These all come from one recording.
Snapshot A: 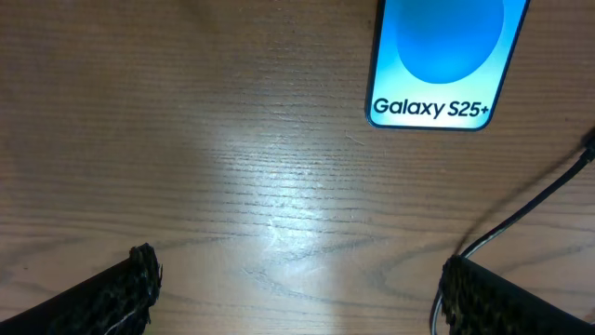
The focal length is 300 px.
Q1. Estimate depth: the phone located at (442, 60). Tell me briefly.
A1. Around 162 millimeters.

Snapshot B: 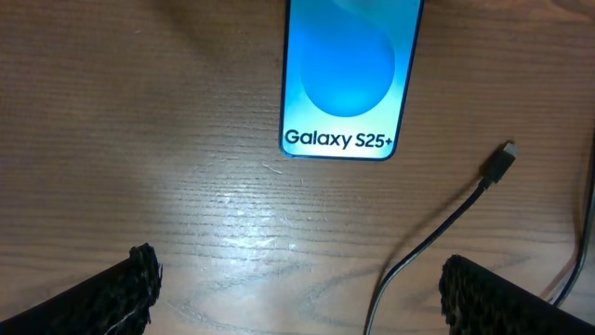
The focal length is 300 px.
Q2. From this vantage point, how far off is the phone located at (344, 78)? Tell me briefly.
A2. About 174 millimeters from the camera.

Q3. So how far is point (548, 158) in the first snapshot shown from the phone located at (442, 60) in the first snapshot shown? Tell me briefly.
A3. Approximately 111 millimeters.

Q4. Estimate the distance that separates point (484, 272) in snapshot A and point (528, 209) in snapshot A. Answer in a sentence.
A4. I get 166 millimeters.

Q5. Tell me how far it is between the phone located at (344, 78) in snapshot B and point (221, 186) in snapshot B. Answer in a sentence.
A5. I get 103 millimeters.

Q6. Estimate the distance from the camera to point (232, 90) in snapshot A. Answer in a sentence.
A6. That's 175 millimeters.

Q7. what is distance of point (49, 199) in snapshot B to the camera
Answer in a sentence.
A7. It's about 187 millimeters away.

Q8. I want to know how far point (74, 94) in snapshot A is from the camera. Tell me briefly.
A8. Depth: 173 millimeters.

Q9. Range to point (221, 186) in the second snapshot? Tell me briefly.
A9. 199 millimeters.

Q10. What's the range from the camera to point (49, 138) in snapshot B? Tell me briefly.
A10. About 175 millimeters from the camera.

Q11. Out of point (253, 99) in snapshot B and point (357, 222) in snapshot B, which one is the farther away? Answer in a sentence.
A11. My answer is point (357, 222) in snapshot B.

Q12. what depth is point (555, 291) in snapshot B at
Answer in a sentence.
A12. It's roughly 275 millimeters from the lens.

